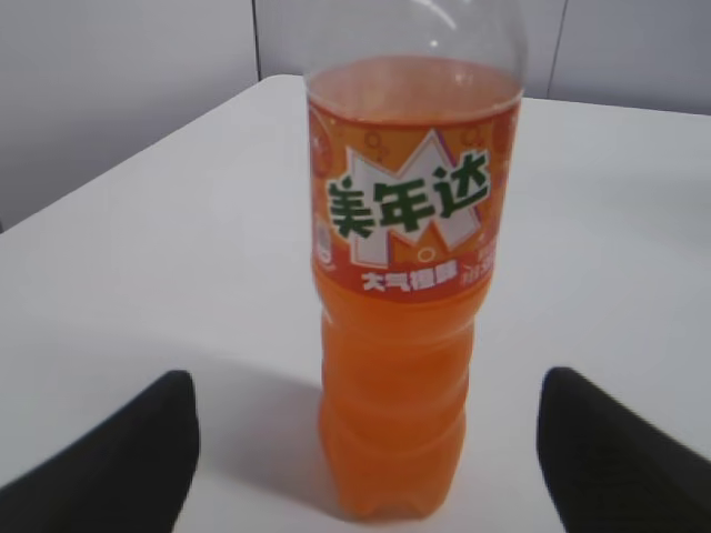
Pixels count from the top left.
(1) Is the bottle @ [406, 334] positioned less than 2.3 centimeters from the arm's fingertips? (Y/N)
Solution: N
